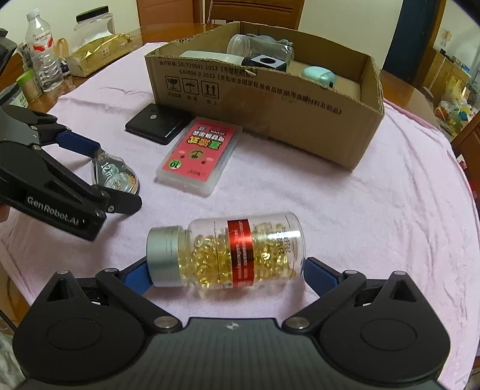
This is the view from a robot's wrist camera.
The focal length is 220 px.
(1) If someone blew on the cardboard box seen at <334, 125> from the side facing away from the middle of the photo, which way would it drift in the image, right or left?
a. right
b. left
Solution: b
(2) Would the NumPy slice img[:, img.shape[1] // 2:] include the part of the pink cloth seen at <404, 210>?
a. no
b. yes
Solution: b
